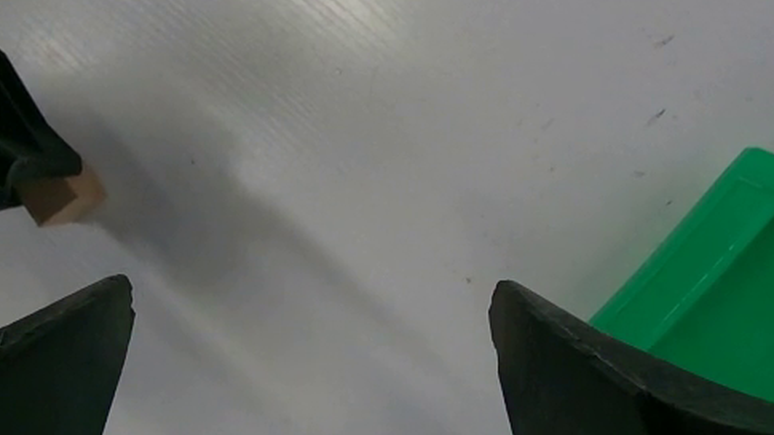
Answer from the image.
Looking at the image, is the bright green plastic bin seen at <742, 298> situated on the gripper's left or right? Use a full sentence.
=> To grasp the bright green plastic bin seen at <742, 298>, the jaws have to slide right.
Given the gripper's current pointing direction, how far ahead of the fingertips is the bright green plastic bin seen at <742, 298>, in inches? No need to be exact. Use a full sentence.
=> The approach depth from the fingertips to the bright green plastic bin seen at <742, 298> is about 3 in.
